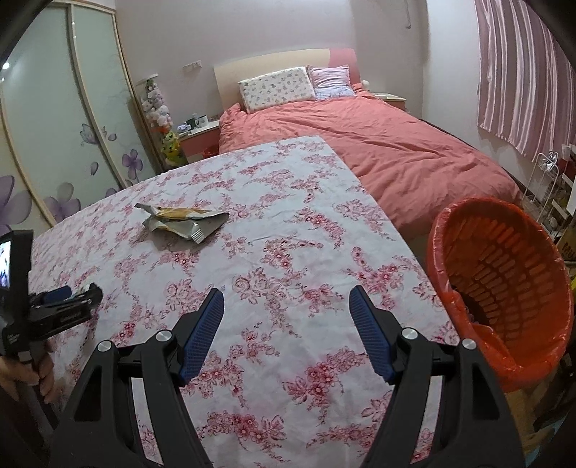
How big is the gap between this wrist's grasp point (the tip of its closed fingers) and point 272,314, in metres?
0.05

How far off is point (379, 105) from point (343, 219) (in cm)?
176.2

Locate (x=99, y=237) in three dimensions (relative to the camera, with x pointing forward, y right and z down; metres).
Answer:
(0.296, -0.345, 0.005)

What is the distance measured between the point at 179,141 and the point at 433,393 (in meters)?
2.20

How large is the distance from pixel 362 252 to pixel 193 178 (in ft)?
1.05

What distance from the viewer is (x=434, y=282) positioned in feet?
0.58

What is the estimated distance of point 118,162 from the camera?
4.222 ft

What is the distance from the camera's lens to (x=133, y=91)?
56.77 inches

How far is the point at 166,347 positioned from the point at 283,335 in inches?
4.13

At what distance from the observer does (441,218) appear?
0.23 metres

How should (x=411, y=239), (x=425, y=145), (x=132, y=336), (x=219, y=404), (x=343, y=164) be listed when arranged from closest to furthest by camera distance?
(x=219, y=404)
(x=132, y=336)
(x=343, y=164)
(x=411, y=239)
(x=425, y=145)

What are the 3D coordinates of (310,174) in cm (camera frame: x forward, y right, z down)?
(31.6, 3.3, -8.8)

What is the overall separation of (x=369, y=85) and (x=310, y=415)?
9.125 ft

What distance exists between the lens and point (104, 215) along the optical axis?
35.2 cm

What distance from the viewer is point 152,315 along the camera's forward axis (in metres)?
0.18

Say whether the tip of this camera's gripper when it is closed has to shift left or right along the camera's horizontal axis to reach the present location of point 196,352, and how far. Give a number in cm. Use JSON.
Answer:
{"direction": "left", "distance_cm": 3.8}

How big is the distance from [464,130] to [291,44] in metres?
2.13

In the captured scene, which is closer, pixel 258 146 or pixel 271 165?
pixel 271 165

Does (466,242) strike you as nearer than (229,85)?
Yes

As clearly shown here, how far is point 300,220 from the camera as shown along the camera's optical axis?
0.24 metres

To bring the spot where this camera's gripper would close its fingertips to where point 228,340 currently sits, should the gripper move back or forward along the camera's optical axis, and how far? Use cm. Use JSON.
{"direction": "forward", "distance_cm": 2.7}

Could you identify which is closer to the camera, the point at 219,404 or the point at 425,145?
the point at 219,404

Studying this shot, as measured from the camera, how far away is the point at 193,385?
129mm

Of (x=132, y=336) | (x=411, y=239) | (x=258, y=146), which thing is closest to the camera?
(x=132, y=336)

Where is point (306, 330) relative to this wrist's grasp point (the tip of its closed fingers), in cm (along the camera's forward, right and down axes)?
(2.6, 1.3, 3.6)

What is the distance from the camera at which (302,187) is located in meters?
0.29

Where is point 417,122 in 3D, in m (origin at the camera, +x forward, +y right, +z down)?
(1.185, 0.877, -0.762)
